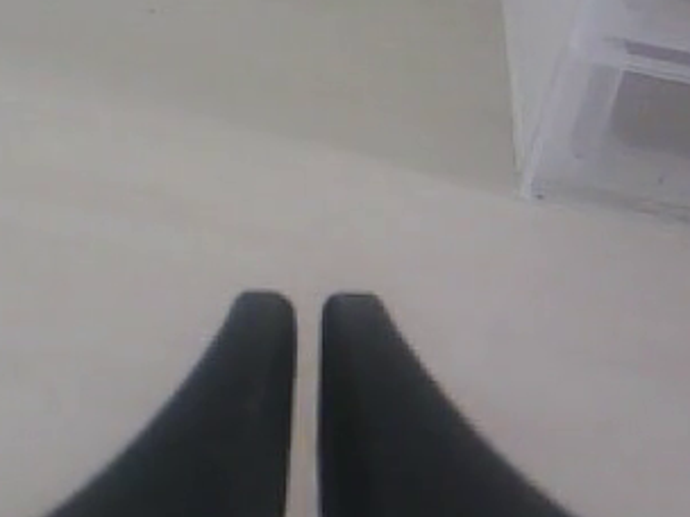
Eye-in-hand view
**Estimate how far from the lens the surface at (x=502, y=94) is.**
approx. 53.5 centimeters

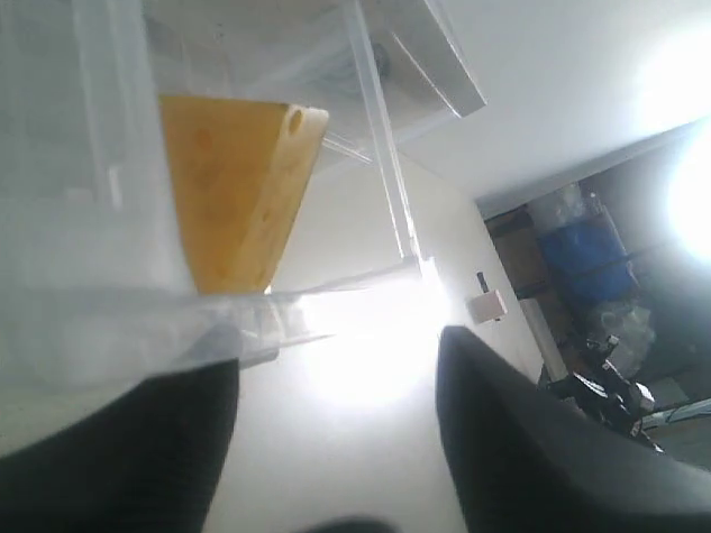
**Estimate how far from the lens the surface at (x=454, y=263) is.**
approx. 130.9 centimeters

